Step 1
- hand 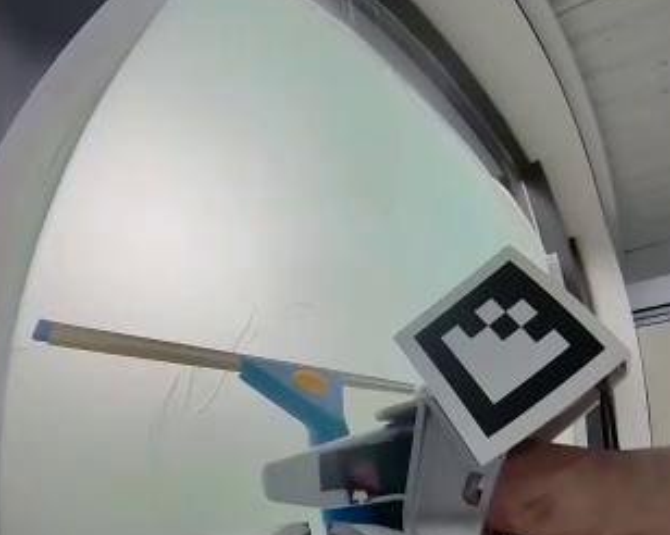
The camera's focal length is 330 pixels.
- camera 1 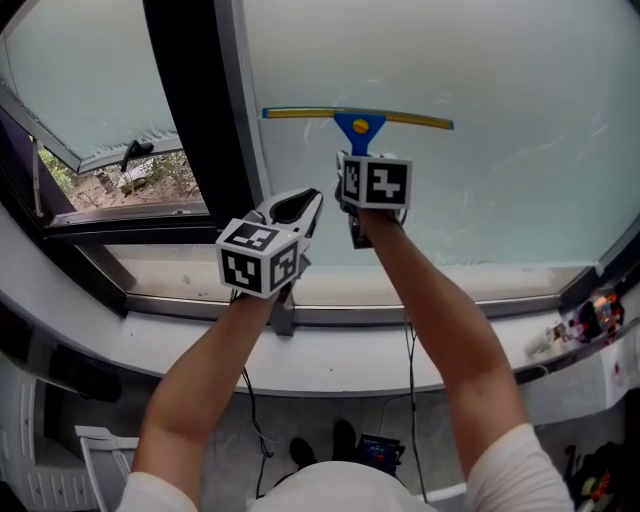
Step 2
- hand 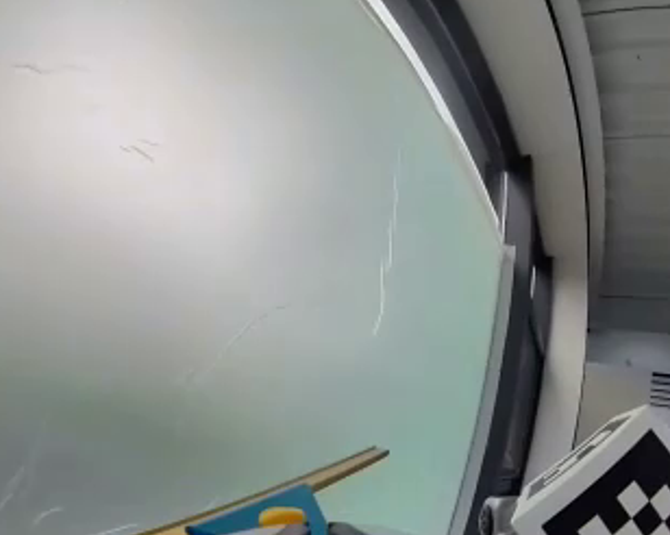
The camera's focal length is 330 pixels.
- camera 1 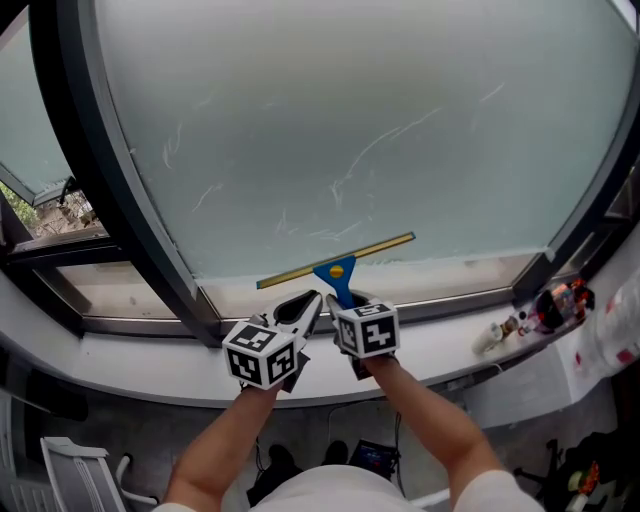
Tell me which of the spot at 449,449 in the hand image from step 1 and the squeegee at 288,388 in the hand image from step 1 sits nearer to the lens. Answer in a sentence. Looking at the spot at 449,449 in the hand image from step 1 and the squeegee at 288,388 in the hand image from step 1, the camera sits closer to the spot at 449,449 in the hand image from step 1.
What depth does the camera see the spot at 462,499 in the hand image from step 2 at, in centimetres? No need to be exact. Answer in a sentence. The spot at 462,499 in the hand image from step 2 appears at a camera distance of 93 cm.
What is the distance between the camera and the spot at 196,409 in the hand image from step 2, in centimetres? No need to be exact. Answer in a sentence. The spot at 196,409 in the hand image from step 2 lies at roughly 31 cm from the camera.
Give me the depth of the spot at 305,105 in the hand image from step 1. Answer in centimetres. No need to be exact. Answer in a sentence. The spot at 305,105 in the hand image from step 1 has a depth from the camera of 42 cm.
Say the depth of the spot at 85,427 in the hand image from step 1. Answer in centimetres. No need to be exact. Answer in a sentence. The spot at 85,427 in the hand image from step 1 sits 14 cm from the camera.
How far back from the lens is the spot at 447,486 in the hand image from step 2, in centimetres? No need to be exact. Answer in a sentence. The distance from the camera to the spot at 447,486 in the hand image from step 2 is 84 cm.
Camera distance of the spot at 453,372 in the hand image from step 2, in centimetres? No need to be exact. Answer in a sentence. The z-distance from the camera to the spot at 453,372 in the hand image from step 2 is 87 cm.
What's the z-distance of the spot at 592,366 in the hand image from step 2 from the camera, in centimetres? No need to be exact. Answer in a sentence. Along the camera's viewing axis, the spot at 592,366 in the hand image from step 2 is 168 cm out.
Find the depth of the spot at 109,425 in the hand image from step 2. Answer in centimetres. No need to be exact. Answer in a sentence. Along the camera's viewing axis, the spot at 109,425 in the hand image from step 2 is 24 cm out.
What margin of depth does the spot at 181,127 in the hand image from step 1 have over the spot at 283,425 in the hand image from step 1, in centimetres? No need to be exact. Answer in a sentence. Along the optical axis, the spot at 181,127 in the hand image from step 1 is offset behind the spot at 283,425 in the hand image from step 1 by 5 cm.
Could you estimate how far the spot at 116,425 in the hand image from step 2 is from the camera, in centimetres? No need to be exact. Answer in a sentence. The estimated depth of the spot at 116,425 in the hand image from step 2 from the camera is 25 cm.
